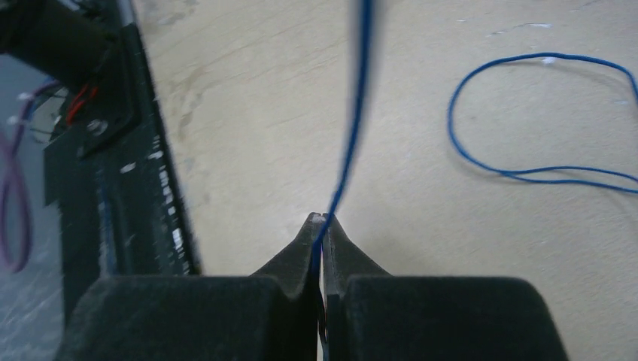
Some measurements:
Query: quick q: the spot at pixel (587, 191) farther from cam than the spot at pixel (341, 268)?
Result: Yes
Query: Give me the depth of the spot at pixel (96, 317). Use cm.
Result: 3.2
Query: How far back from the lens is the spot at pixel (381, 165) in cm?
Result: 18.3
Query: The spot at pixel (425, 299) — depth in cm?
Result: 3.3
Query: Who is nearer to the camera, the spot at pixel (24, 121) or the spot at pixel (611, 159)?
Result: spot at pixel (611, 159)
